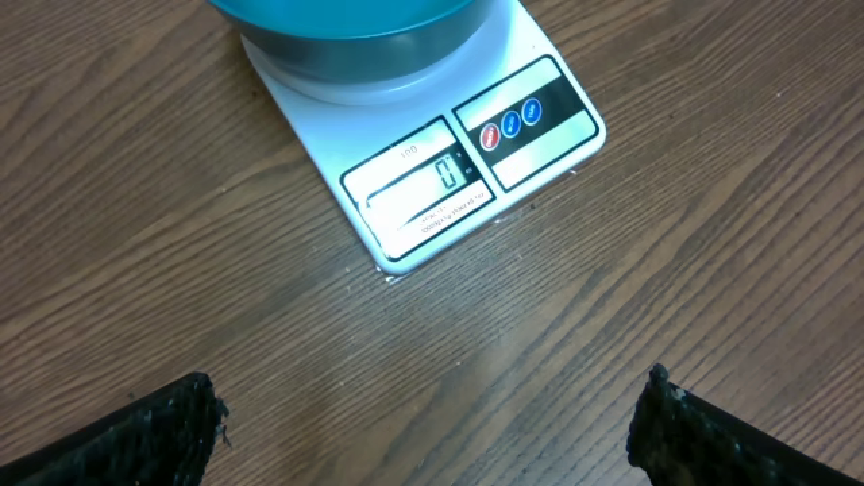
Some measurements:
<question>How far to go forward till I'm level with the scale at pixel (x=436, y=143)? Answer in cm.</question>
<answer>16.9</answer>
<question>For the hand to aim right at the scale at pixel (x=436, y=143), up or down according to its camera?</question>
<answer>up</answer>
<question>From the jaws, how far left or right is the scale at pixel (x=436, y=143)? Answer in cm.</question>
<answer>right 0.2</answer>
